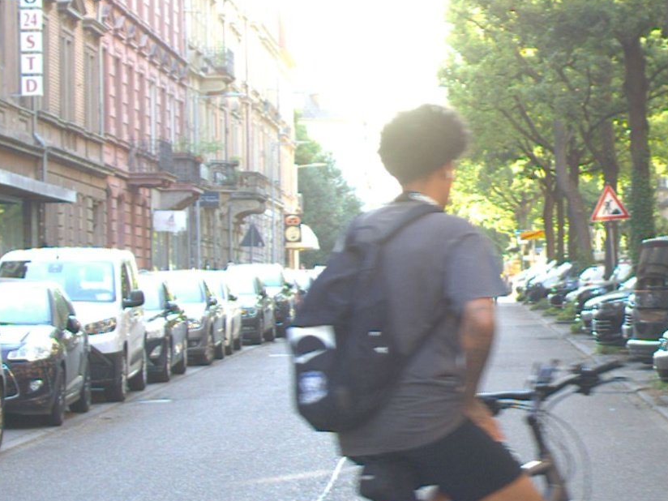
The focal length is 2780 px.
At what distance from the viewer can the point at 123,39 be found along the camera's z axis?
237ft

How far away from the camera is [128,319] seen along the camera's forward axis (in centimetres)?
3241

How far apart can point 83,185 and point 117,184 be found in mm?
11010

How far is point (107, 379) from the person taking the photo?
30160 mm

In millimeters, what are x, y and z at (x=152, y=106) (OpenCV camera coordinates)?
(-5080, -3995, 77887)

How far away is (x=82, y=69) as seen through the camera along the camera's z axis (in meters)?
64.8

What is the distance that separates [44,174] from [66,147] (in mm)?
7293

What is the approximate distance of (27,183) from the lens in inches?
2158

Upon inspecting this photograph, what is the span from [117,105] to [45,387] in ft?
145

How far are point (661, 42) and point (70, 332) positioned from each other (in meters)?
30.7

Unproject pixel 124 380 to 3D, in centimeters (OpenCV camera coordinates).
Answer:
(-244, 150, 3237)

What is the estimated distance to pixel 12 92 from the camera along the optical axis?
55074mm

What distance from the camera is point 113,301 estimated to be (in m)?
32.6

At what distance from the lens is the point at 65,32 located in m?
58.3

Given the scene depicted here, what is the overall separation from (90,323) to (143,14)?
47969 mm

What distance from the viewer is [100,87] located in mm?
67701

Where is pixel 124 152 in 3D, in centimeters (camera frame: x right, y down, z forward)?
(-540, -251, 7186)
